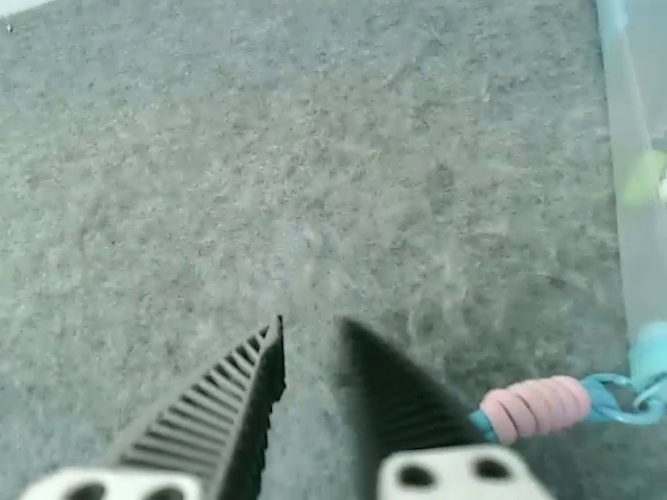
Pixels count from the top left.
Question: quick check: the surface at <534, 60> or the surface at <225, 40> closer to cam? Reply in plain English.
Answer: Of the surface at <534, 60> and the surface at <225, 40>, nearest the camera position is the surface at <534, 60>.

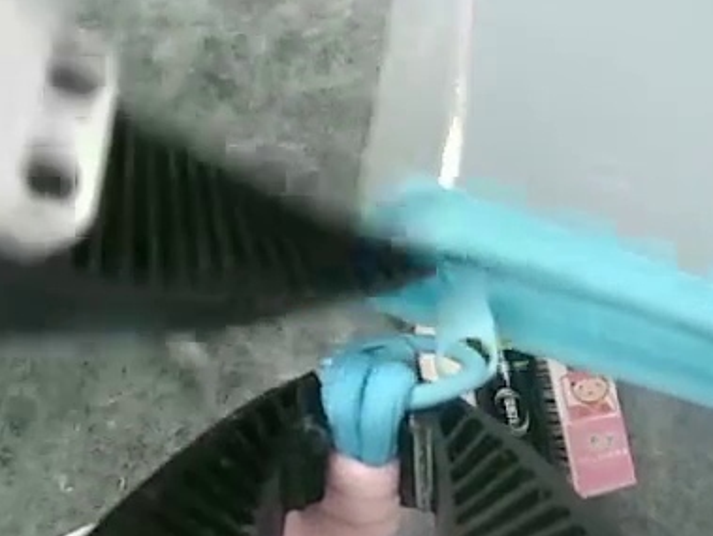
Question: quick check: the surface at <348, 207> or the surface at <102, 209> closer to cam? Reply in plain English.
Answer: Of the surface at <348, 207> and the surface at <102, 209>, nearest the camera position is the surface at <102, 209>.

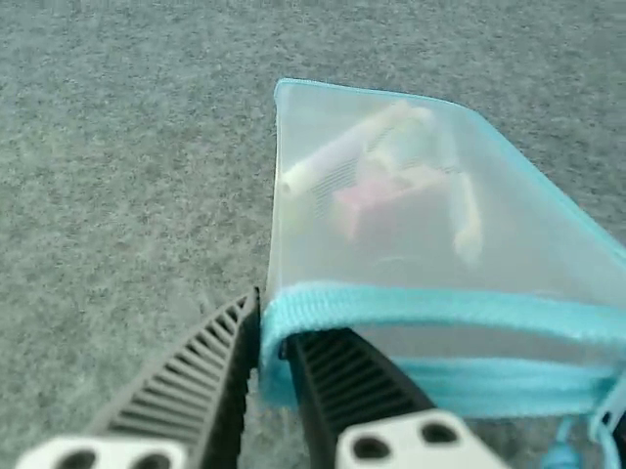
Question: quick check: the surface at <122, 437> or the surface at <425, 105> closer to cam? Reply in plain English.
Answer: Of the surface at <122, 437> and the surface at <425, 105>, nearest the camera position is the surface at <122, 437>.

